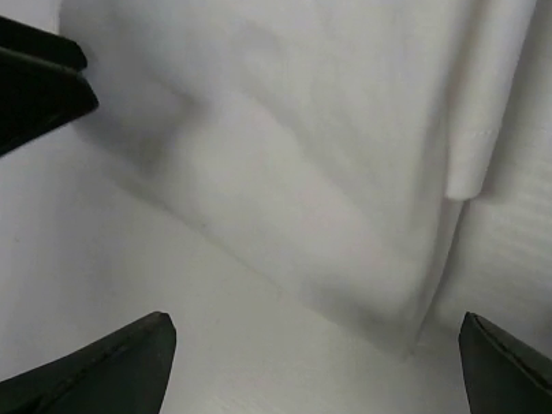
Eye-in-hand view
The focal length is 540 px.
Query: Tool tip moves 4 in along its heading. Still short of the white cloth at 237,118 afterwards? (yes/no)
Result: Yes
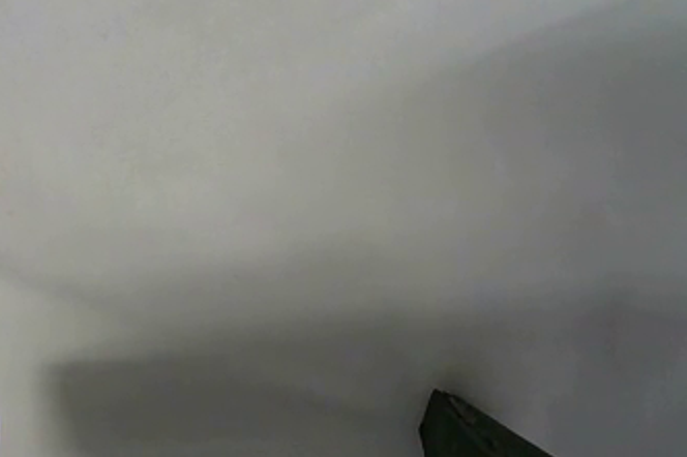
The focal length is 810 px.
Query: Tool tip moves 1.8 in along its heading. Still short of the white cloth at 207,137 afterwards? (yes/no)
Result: No
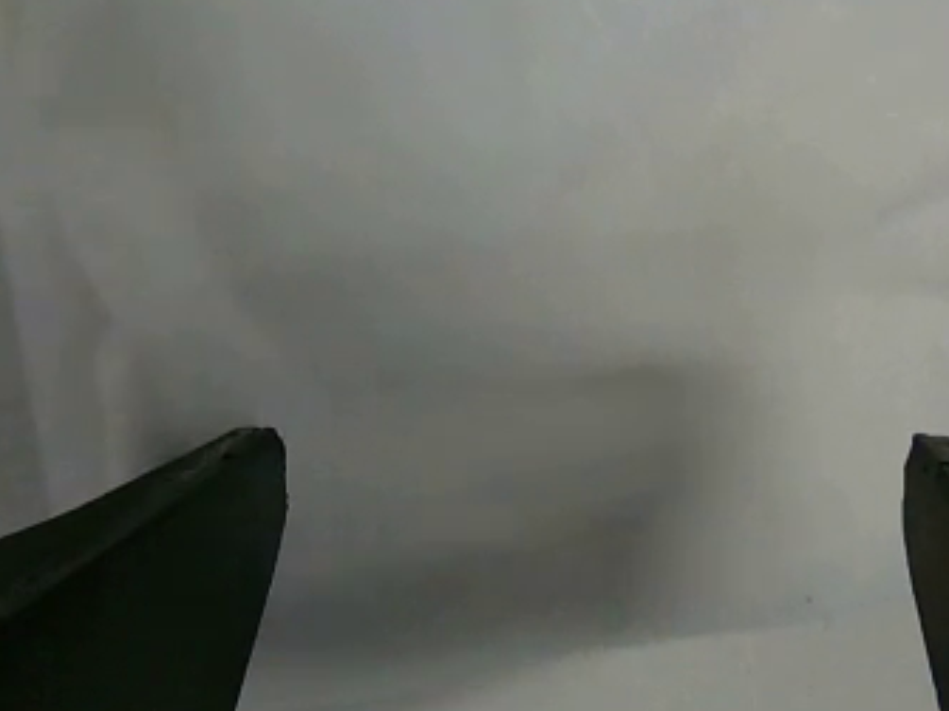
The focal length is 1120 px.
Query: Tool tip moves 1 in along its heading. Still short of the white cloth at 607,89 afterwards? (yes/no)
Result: Yes
